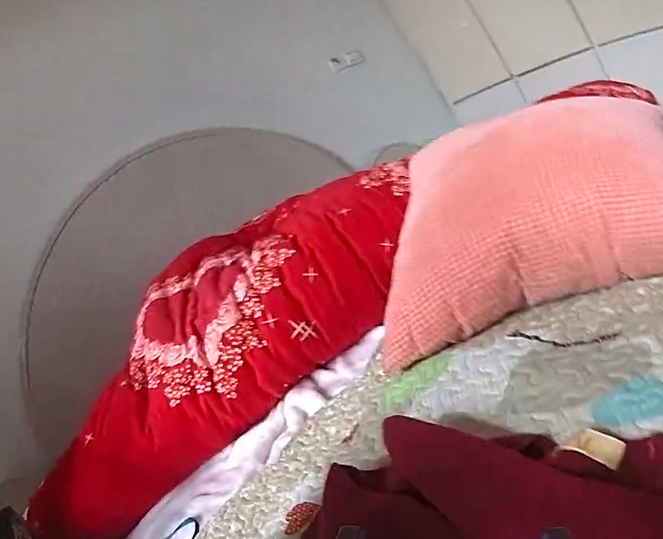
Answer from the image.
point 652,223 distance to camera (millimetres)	372
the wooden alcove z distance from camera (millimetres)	No wooden alcove in this image
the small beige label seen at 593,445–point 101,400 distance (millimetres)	714
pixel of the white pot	Not in the image
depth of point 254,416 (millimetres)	684
